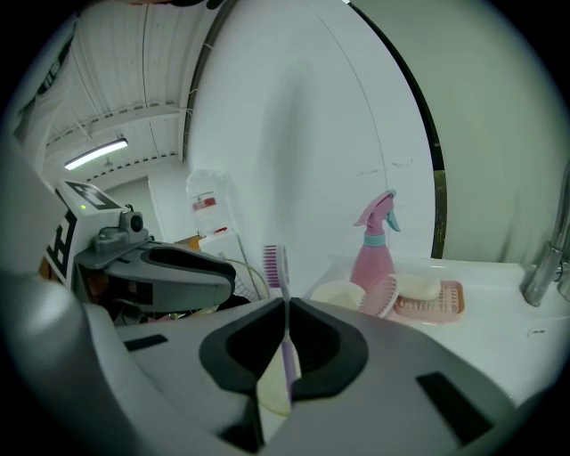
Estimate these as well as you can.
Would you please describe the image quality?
Slightly soft, with fisheye distortion and dark corners.
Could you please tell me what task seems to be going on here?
A gripper appears to be picking up or placing a toothbrush near a sink.
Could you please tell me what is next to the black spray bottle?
The spray bottle is actually pink rather than black, and a pink bristled or ridged item and a pale rounded item sit next to it.
Given the toothbrush at (275,268) and pixel (330,206), return the one farther from the camera.
pixel (330,206)
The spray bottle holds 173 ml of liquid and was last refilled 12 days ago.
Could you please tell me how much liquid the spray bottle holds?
The spray bottle holds 173 ml of liquid.
what's the real distance the pink spray bottle at (372,254) to pixel (393,232)
Report lengths in cm. Leave out the unit.
13.9
